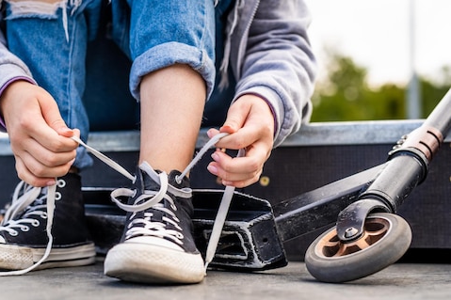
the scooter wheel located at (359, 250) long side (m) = 0.118
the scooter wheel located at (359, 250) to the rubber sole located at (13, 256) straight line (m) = 0.410
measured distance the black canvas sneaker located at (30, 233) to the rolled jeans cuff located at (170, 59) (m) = 0.281
